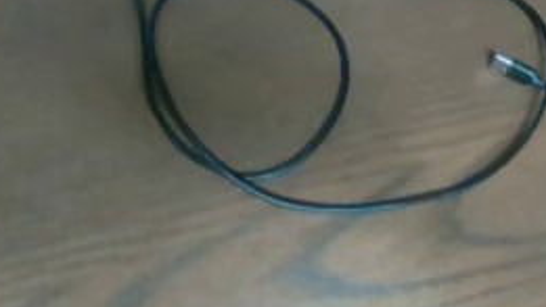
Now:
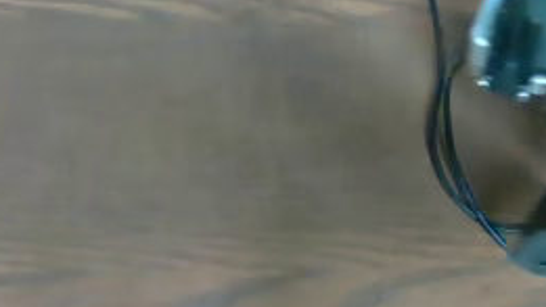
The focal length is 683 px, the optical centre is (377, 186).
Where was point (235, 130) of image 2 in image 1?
out of view
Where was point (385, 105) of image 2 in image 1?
[91, 75]
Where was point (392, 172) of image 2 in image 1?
[119, 150]
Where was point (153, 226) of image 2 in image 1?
out of view
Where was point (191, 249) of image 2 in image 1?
out of view
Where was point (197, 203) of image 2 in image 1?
out of view
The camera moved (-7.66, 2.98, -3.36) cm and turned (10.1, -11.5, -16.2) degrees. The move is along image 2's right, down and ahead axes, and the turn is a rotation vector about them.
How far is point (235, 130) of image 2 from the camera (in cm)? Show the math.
Match in image 1: out of view, so can't triangulate
Estimated depth ≈ 44.7 cm
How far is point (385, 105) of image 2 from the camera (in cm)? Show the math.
Match in image 1: (91, 75)
Lens distortion: small
Corrected for the turn = (91, 75) rotated by (-10.1, 11.5, 16.2) degrees = (266, 147)
Disparity in x = 266 - 385 = -119 px
Pixels from centre = 266 - 377 = -111 px
Depth = (focal length × move right - pixels from centre × move ahead) / disparity = (683 × (-7.66) - (-111) × (-3.36)) / (-119) = (-5231.78 - 372.96) / (-119) = -5604.74 / (-119) = 47.1 cm
